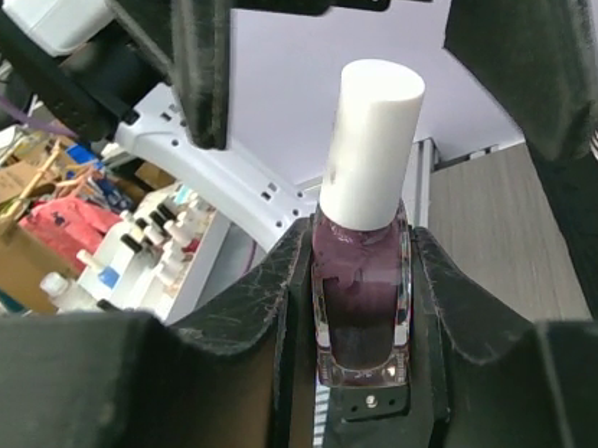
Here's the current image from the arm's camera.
1. The location of the white cap near (373, 147): how do I move the small dark purple bottle near (362, 298) there, using the camera's left/right, up/down and forward/back? [centimetres] Use signs: + is right and down and forward.
+0.2, -3.0, -1.0
2. Is the white cap near (373, 147) too wide to fit between the fingers when they open to 3cm?
no
